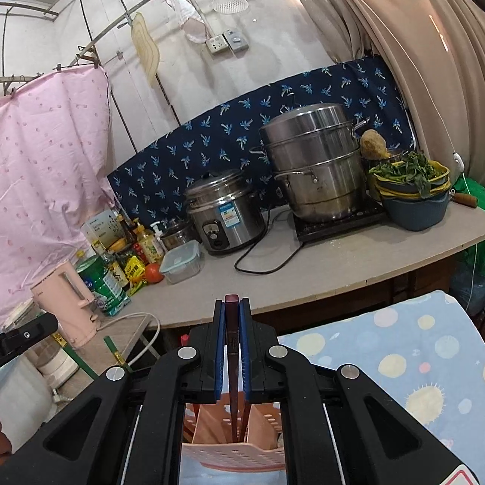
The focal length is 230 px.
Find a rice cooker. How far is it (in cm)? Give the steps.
Pixel: (224, 210)
Edges: (195, 226), (256, 194)
Apparent size = √((256 - 195)² + (226 - 194)²) = 69 px
True size ≈ 24.0 cm
Depth = focal length × true size / apparent size = 230 × 24.0 / 69 = 80.0 cm
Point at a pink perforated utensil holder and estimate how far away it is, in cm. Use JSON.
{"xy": [211, 447], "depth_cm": 15.8}
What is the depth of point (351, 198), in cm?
58.1
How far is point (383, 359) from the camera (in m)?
0.283
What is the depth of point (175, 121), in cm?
98.2
